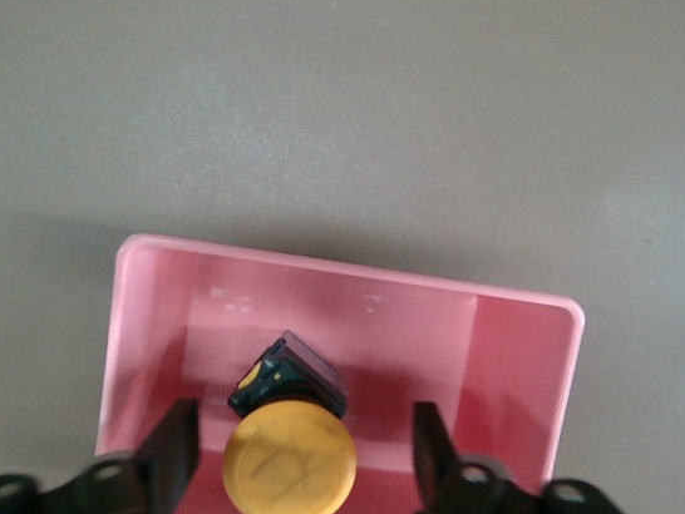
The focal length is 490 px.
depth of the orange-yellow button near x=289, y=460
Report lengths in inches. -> 5.5 inches from the camera.
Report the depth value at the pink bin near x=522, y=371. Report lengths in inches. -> It's roughly 7.2 inches from the lens.
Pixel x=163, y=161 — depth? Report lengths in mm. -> Somewhere near 203 millimetres.
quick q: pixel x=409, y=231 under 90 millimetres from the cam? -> No
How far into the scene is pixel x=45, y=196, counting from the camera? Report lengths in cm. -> Roughly 20.0 centimetres.
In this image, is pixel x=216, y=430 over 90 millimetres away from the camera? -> Yes
